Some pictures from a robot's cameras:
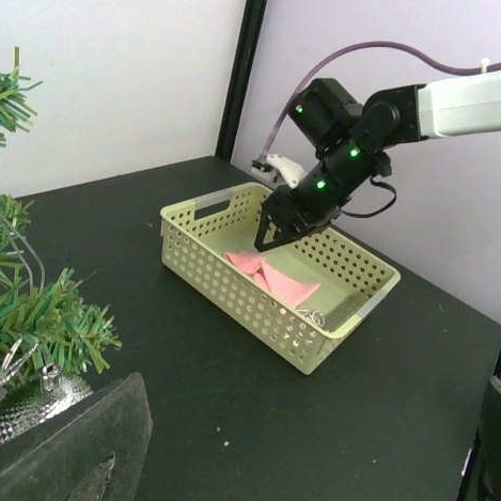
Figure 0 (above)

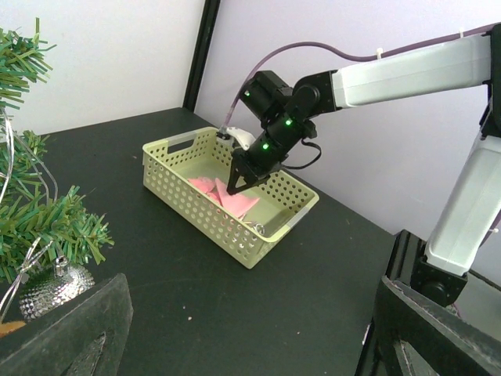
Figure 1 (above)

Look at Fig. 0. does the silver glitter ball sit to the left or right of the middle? Left.
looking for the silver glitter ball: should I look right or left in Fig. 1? Left.
